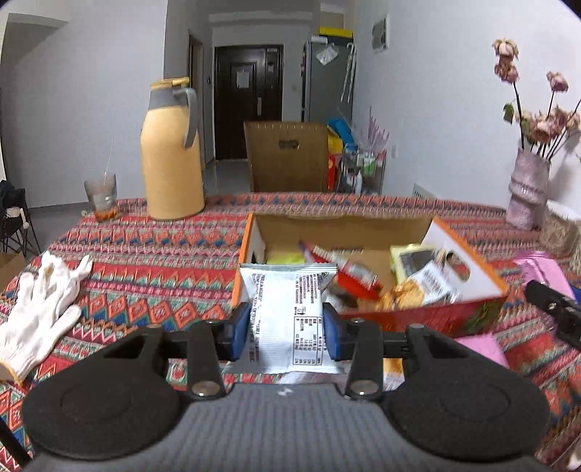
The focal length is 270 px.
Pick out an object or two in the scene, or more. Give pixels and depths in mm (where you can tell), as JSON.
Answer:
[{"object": "patterned tablecloth", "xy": [153, 261], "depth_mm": 417}, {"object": "brown box", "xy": [287, 155], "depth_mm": 1182}, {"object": "white snack packet", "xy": [287, 312], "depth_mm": 139}, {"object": "red cardboard box", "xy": [429, 315], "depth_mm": 242}, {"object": "glass", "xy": [101, 195]}, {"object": "yellow thermos", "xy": [170, 152], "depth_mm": 504}]

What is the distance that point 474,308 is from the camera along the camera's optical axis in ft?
0.809

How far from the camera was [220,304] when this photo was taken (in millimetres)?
338

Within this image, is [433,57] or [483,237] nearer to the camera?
[483,237]

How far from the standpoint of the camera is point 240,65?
3.955 metres

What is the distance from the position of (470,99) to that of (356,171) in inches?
47.71

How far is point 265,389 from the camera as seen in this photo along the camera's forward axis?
60 millimetres

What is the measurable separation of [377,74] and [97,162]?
3.029 metres

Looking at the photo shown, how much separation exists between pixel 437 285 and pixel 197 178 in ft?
1.707

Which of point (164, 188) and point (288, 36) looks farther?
point (288, 36)

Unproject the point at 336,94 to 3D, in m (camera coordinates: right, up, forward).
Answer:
(0.564, 1.680, 2.724)

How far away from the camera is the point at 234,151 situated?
469.1 centimetres

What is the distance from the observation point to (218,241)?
489 millimetres

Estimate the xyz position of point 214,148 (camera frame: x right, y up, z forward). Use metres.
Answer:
(-1.315, 1.712, 4.612)

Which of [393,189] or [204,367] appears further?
[393,189]

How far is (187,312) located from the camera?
32.0 centimetres

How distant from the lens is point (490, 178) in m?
0.893

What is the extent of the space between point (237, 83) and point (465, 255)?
15.847 feet
